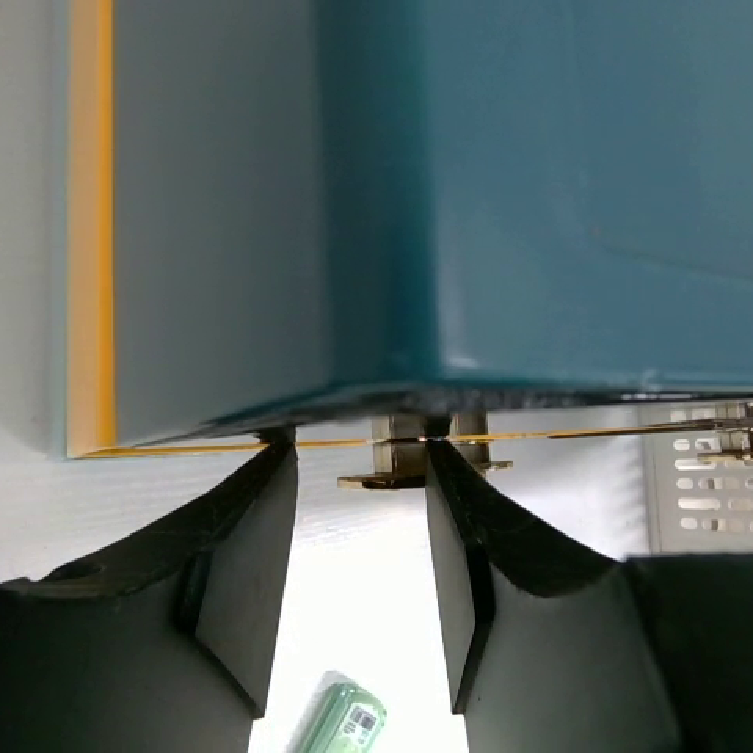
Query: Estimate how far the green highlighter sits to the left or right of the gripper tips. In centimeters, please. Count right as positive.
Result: -0.7
